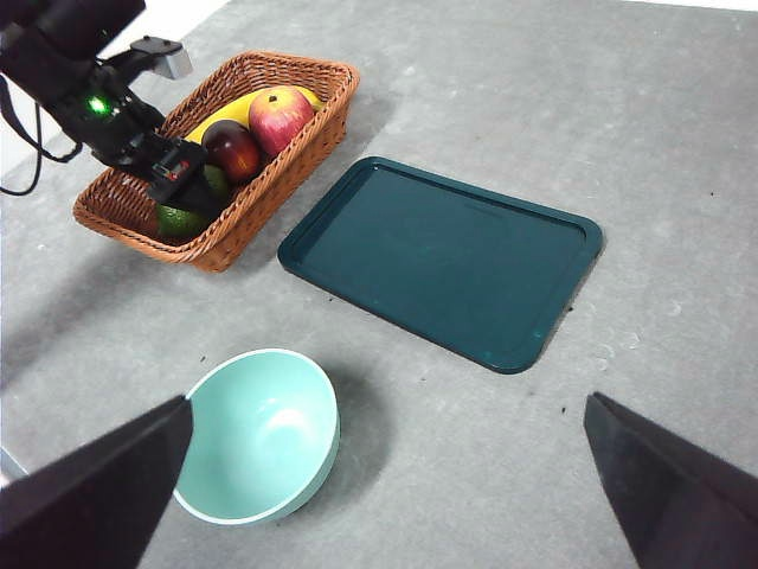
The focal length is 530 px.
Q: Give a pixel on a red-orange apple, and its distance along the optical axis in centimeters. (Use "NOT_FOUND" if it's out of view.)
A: column 281, row 116, 53.5 cm
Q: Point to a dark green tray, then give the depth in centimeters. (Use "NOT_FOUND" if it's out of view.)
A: column 444, row 255, 47.5 cm
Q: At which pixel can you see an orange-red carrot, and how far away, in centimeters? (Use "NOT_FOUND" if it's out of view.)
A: NOT_FOUND
